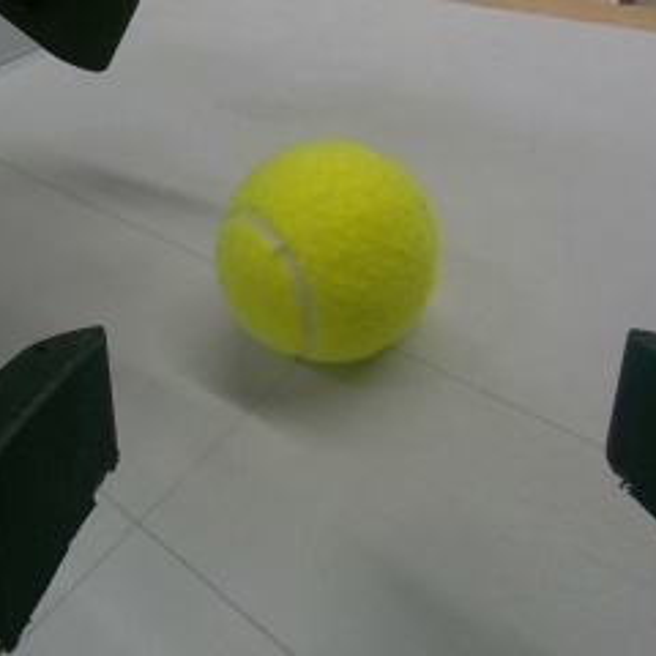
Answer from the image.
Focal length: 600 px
the white table at pixel 613,176 compared to the tennis ball at pixel 329,250, nearer: the tennis ball
the tennis ball at pixel 329,250 width (real): 0.063 meters
